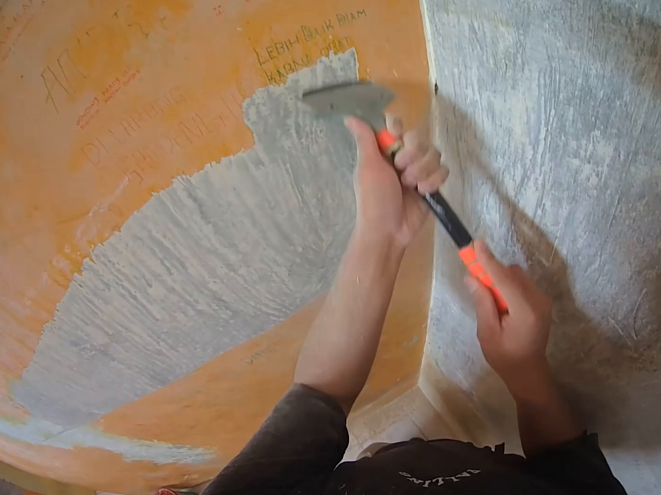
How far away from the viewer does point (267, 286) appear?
1.358 ft

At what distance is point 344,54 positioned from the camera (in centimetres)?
24.5

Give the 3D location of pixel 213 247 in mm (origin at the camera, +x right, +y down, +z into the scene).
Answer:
(-140, -1, 327)

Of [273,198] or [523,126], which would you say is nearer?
[523,126]

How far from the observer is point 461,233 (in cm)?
25.7

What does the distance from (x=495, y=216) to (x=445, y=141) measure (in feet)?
0.396

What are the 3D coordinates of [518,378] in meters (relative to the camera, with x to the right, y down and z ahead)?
(0.186, 0.130, 0.222)

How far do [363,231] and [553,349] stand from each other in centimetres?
33.1

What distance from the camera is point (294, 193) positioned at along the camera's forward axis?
33.4 centimetres

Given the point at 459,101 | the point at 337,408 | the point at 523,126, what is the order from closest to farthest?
the point at 523,126 < the point at 459,101 < the point at 337,408

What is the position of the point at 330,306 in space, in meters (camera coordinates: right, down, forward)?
(0.000, 0.064, 0.311)

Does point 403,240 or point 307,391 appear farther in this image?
point 307,391

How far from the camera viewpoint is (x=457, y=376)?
2.671 feet

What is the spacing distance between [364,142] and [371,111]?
0.120 ft

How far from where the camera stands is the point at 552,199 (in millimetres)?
227

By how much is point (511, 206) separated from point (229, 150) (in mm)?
320

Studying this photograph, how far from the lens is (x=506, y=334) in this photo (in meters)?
0.223

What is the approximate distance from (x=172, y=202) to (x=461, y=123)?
1.112ft

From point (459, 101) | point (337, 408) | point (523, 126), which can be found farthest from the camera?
point (337, 408)

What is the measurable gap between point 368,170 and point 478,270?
0.141 metres

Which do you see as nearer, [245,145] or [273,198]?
[245,145]

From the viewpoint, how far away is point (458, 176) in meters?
0.367

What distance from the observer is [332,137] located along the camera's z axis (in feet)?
1.010
